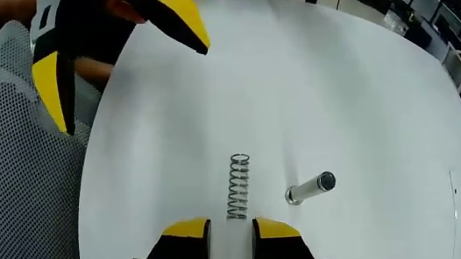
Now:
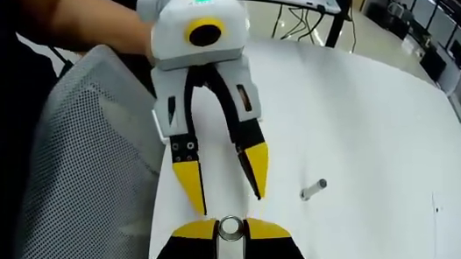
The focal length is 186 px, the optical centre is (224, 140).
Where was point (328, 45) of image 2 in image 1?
[308, 0]
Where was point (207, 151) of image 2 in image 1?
[138, 133]
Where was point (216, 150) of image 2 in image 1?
[151, 129]
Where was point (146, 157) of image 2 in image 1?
[71, 150]
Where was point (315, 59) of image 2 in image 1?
[291, 14]
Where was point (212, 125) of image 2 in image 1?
[148, 95]
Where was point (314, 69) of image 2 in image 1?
[292, 22]
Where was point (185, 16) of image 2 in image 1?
out of view
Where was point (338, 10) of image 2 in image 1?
out of view
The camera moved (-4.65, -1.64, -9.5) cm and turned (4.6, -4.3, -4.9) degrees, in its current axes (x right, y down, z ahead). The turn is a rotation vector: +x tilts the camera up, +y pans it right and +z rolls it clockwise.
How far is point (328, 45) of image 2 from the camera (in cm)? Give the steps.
In image 1: (308, 0)
Lens distortion: too large to triangulate
Estimated depth ≈ 50.3 cm
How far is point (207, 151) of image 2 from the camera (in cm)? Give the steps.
In image 1: (138, 133)
Lens distortion: too large to triangulate
Estimated depth ≈ 27.2 cm
